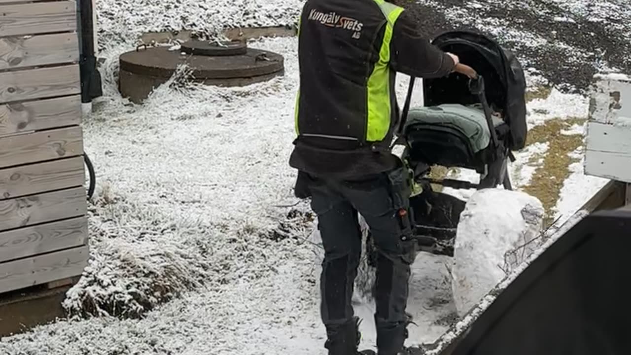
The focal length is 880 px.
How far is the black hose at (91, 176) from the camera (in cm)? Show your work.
Edge pixels: (85, 153), (89, 200)
Actual size ≈ 29.6 cm
Size in the image = √((89 - 85)² + (200 - 153)²) = 47 px
Depth = focal length · actual size / size in the image = 880 · 29.6 / 47 = 554.2 cm
